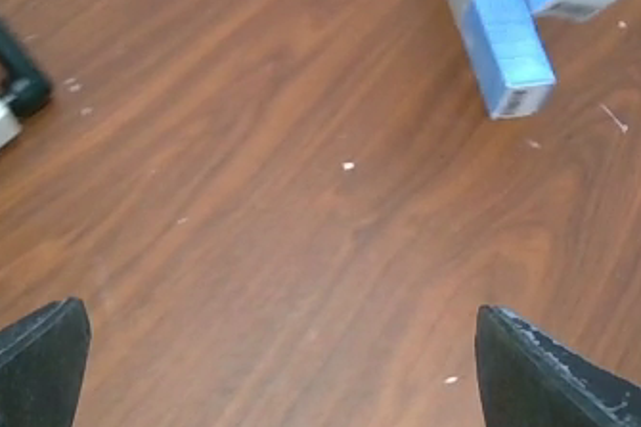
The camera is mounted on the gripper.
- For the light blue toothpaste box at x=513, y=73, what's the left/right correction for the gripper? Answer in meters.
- 0.127 m right to line up with the light blue toothpaste box at x=513, y=73.
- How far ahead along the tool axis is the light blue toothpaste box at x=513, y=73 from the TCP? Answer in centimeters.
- The light blue toothpaste box at x=513, y=73: 27.6 cm.
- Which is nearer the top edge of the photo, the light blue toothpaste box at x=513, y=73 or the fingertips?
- The light blue toothpaste box at x=513, y=73 is nearer the top of the photo than the fingertips.
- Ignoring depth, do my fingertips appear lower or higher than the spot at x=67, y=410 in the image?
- In the image, the fingertips appear higher than the spot at x=67, y=410.
